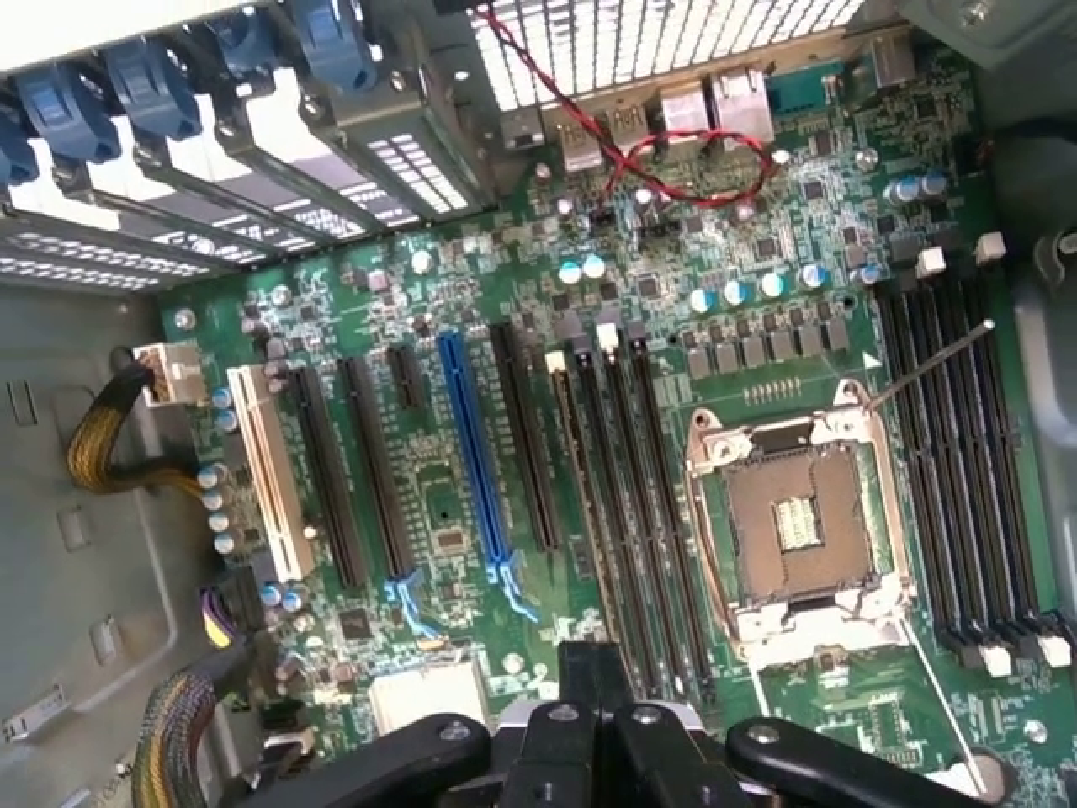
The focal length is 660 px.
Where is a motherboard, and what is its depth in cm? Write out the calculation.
Position in the image: (584, 411)
Endpoints: (222, 557), (1028, 419)
Size in pixels = sqrt((1028 - 222)^2 + (557 - 419)^2) = 818 px
Physical size: about 32.3 cm
Distance = focal length * physical size / size in pixels = 660 * 32.3 / 818 = 26.1 cm
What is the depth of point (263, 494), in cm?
25.6
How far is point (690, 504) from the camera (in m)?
0.258
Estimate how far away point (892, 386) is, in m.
0.249
